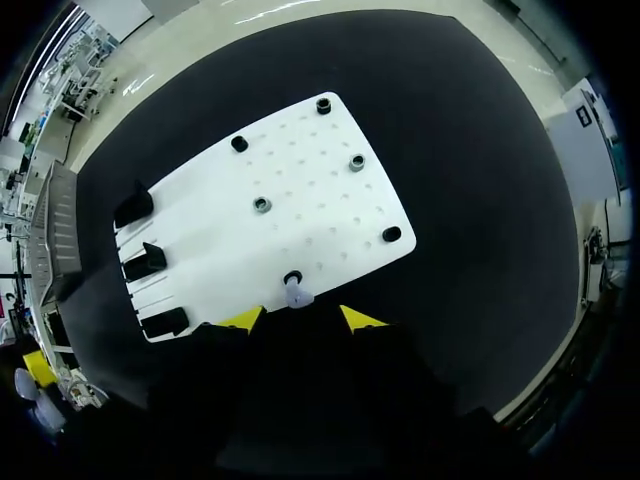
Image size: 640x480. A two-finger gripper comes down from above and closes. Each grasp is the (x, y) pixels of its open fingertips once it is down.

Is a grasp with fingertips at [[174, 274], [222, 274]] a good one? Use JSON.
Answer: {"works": false, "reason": "finger_hits_object"}

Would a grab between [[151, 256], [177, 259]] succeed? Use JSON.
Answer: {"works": true}

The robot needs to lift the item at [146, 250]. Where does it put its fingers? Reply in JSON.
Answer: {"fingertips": [[164, 231], [170, 281]]}

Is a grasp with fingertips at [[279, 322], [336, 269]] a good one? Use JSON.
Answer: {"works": true}

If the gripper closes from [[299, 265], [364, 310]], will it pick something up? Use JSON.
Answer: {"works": false, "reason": "slips"}

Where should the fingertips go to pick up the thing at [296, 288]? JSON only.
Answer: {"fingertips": [[278, 301], [316, 271]]}

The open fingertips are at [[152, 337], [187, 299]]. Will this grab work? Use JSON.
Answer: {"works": true}

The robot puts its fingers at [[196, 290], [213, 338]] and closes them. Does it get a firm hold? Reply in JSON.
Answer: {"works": false, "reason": "misses"}

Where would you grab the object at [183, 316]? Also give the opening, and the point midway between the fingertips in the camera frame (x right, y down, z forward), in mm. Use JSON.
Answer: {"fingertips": [[161, 299], [176, 342]], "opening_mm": 45, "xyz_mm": [-137, 86, 162]}

